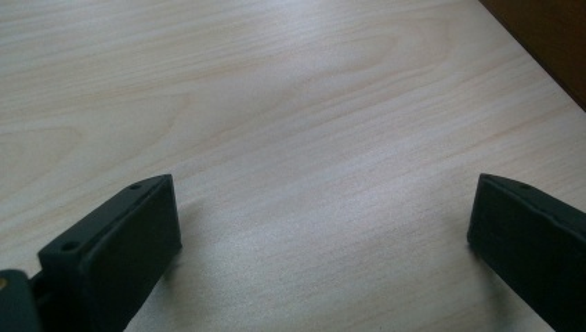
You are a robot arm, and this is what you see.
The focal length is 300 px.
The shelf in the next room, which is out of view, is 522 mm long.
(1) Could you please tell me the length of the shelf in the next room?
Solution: It is 522 mm.
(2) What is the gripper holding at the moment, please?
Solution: Nothing; it's empty.
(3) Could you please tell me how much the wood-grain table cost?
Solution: Sorry, I can't tell from the photo.
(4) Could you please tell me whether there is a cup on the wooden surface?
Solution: No, there isn't.
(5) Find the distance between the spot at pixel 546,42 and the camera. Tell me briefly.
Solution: That's 12.7 cm.
